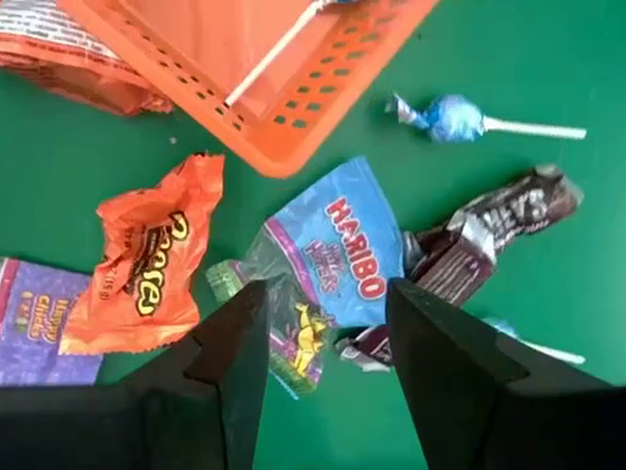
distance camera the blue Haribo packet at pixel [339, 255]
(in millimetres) The blue Haribo packet at pixel [339, 255] sits about 181 mm away.
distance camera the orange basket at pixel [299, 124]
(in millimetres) The orange basket at pixel [299, 124] sits about 132 mm away.
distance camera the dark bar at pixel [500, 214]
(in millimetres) The dark bar at pixel [500, 214] sits about 191 mm away.
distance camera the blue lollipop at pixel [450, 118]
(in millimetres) The blue lollipop at pixel [450, 118] sits about 176 mm away.
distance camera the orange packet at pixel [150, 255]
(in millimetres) The orange packet at pixel [150, 255] sits about 157 mm away.
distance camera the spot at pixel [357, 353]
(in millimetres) The spot at pixel [357, 353] sits about 199 mm away.
